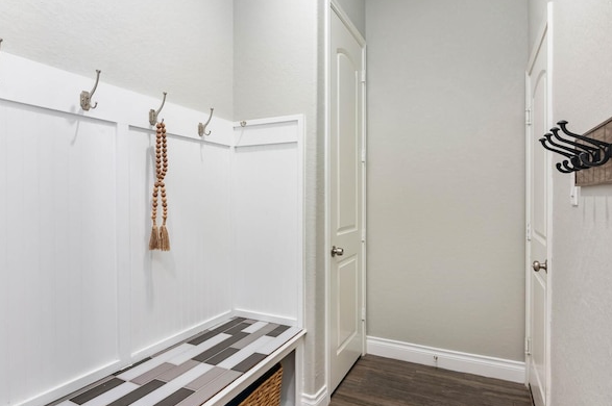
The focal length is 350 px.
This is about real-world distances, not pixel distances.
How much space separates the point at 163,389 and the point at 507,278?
7.16ft

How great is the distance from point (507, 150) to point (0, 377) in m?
2.78

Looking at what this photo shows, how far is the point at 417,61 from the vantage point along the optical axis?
261 centimetres

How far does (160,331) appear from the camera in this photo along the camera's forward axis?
1606 millimetres

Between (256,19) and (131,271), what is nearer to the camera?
(131,271)

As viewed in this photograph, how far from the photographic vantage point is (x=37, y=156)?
1.18 meters

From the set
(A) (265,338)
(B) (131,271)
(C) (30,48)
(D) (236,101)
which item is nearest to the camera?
(C) (30,48)

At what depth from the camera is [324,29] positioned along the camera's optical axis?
203cm

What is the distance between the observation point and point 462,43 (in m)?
2.49

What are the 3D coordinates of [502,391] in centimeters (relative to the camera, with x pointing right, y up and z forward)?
(122, -118, 221)

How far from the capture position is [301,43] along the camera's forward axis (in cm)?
197

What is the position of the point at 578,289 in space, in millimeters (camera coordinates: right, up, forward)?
(842, -270, 1103)

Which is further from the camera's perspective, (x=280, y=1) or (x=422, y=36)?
(x=422, y=36)

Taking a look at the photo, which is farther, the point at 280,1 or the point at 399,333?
the point at 399,333

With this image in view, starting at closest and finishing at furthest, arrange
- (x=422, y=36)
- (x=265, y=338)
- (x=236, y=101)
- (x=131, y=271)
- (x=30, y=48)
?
(x=30, y=48)
(x=131, y=271)
(x=265, y=338)
(x=236, y=101)
(x=422, y=36)

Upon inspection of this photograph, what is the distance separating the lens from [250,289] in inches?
82.5

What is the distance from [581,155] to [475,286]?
1.82 m

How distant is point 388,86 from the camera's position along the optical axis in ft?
8.85

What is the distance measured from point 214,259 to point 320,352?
0.81 m

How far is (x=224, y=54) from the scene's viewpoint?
207 cm

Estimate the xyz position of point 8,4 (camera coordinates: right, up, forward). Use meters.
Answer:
(-0.95, 0.64, 1.12)

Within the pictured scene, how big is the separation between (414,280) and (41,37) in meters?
2.51

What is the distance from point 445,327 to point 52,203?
247 cm
